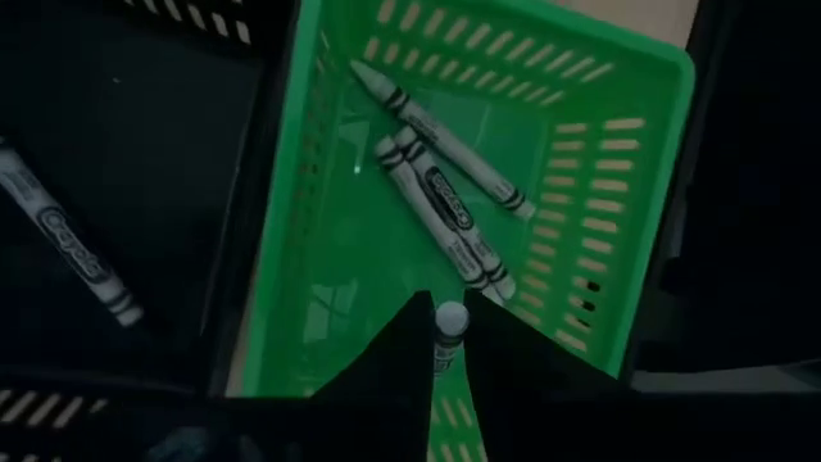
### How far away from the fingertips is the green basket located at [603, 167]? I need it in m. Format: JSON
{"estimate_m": 0.079}

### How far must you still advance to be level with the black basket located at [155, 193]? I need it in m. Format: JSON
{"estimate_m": 0.045}

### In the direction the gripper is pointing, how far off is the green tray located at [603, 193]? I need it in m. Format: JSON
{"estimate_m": 0.044}

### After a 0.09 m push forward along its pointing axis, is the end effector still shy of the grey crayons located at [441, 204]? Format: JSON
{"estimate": false}

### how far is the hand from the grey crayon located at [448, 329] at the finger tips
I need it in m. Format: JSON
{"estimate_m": 0.018}

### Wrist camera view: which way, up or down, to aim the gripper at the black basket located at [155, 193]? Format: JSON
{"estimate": "up"}

